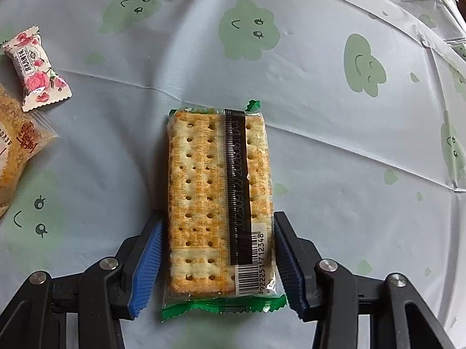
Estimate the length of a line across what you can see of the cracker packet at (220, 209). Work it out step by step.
Actual span ≈ 4.7 cm
Endpoints: (168, 211), (273, 208)
Span in pixels = √((273 - 168)² + (211 - 208)²) = 105 px
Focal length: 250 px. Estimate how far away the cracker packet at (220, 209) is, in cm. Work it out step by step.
Depth = focal length · actual span / span in pixels = 250 · 4.7 / 105 = 11.2 cm
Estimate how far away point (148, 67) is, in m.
0.15
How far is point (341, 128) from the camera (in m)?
0.15
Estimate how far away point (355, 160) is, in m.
0.14
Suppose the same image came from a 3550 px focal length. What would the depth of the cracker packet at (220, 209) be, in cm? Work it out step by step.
Depth = focal length · actual span / span in pixels = 3550 · 4.7 / 105 = 158.9 cm
